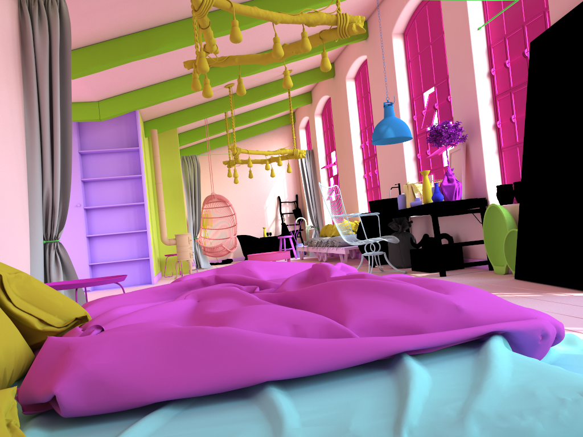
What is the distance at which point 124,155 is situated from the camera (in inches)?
345

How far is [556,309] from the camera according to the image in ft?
10.2

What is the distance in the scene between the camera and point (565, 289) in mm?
3817

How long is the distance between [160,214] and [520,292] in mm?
6902

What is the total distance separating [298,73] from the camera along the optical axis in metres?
10.4

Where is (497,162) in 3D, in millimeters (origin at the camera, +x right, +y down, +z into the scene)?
(2325, -699, 5704)

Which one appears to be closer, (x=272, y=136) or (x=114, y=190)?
(x=114, y=190)

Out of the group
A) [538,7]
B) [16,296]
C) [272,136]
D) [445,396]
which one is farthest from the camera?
[272,136]

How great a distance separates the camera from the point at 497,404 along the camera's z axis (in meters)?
1.13

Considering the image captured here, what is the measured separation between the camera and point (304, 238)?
48.2 feet

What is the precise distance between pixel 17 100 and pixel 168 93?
4.22 meters

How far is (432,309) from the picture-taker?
1529mm

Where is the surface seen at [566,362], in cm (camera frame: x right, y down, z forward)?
(110, 55, 202)

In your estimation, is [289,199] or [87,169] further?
[289,199]

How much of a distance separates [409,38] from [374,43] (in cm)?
88

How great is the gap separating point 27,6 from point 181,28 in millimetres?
2120

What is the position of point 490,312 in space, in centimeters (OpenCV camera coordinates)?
(63, 28, 161)

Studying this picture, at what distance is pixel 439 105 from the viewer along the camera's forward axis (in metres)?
6.94

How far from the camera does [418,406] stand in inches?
44.2

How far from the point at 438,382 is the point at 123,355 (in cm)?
77

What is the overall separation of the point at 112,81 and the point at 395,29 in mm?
4247

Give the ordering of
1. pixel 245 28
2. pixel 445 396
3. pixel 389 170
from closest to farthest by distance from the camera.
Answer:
pixel 445 396 → pixel 245 28 → pixel 389 170

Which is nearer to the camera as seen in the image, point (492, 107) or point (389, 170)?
point (492, 107)
